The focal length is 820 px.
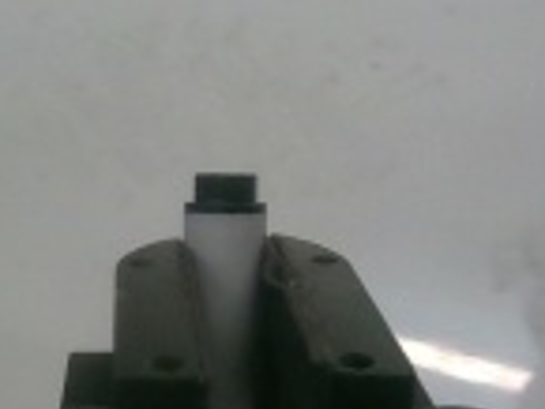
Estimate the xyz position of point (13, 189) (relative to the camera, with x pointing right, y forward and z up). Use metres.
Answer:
(-0.090, 0.275, 0.005)

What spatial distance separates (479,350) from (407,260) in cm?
2.8

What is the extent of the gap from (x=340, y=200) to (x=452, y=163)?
0.098ft

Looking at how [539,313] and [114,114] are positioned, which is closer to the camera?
[539,313]

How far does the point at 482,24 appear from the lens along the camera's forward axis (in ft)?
0.743

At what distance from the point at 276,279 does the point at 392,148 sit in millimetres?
133

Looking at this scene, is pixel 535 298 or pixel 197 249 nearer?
pixel 197 249

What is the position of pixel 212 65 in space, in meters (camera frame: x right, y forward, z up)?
(-0.020, 0.259, 0.043)

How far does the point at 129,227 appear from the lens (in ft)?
0.817

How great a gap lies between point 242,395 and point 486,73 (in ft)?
0.479

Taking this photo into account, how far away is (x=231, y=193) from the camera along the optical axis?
0.332 ft

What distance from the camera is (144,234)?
0.245 meters

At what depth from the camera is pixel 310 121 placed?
0.236m

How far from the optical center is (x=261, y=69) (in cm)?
25.0

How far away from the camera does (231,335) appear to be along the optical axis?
0.325ft

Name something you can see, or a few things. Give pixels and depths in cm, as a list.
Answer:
- marker [223, 305]: 9.9 cm

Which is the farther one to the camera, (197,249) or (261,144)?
(261,144)

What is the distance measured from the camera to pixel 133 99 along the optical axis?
0.875 feet
